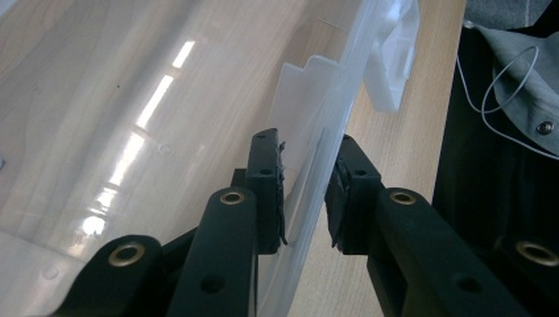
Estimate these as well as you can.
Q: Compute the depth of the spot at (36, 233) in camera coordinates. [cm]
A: 14.8 centimeters.
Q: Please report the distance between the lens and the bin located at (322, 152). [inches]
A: 3.0 inches.
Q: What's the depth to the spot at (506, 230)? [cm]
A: 22.0 centimeters.
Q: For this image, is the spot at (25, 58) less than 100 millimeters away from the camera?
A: Nope.
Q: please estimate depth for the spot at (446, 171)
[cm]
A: 27.0 centimeters.
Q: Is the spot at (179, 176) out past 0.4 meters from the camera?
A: Nope.
